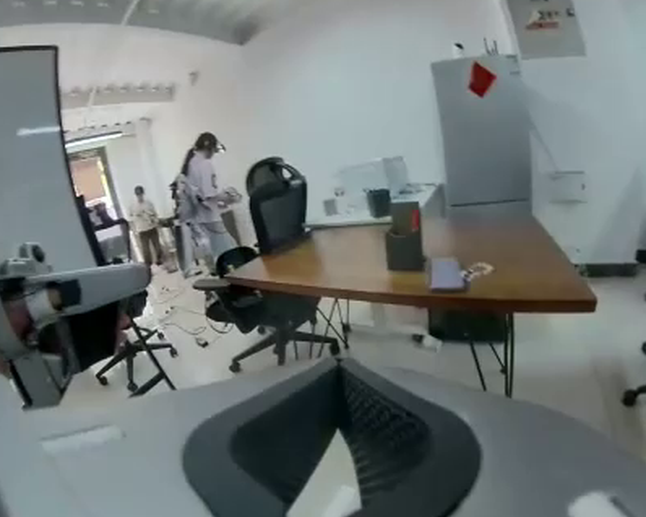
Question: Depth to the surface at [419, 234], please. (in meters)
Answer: approx. 0.562 meters

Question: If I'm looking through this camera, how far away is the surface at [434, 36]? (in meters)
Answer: approx. 1.357 meters

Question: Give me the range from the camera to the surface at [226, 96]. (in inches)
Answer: approx. 102.4 inches

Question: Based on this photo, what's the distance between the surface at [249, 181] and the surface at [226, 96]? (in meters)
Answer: approx. 2.488 meters

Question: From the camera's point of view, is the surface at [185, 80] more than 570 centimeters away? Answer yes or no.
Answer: no

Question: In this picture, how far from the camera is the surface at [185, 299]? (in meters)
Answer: approx. 2.540 meters

